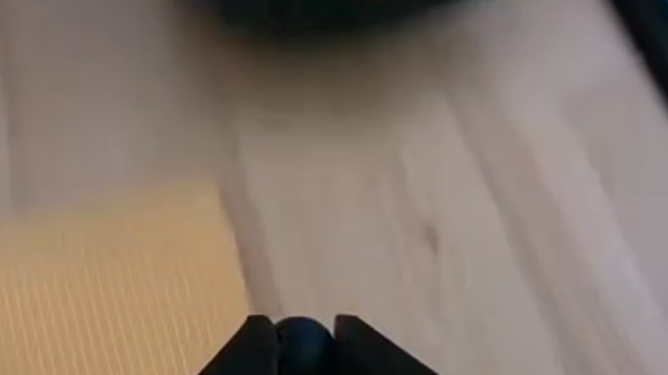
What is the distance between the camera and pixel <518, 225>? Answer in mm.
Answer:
245
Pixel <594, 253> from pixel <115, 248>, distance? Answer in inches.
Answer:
7.4
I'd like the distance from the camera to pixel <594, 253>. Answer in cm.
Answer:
24.3
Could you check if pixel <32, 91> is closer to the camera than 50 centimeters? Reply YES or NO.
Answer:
YES
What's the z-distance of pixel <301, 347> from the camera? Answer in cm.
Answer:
9.8
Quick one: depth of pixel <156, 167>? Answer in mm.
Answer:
233
